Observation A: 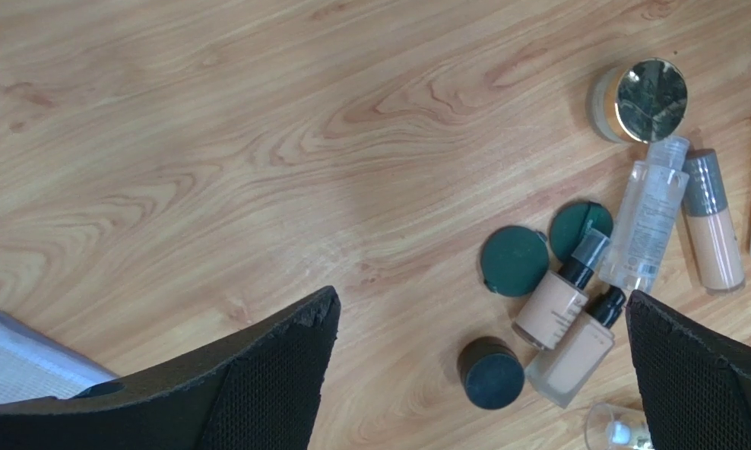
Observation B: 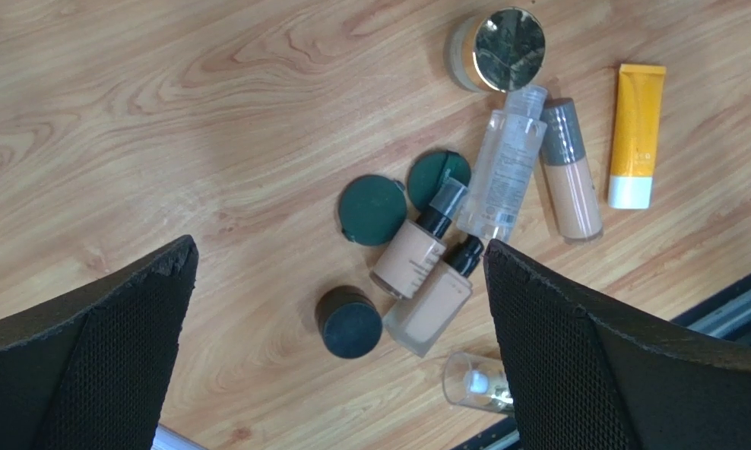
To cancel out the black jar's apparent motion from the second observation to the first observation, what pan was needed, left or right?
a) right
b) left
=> a
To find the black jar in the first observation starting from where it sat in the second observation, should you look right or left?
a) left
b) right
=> b
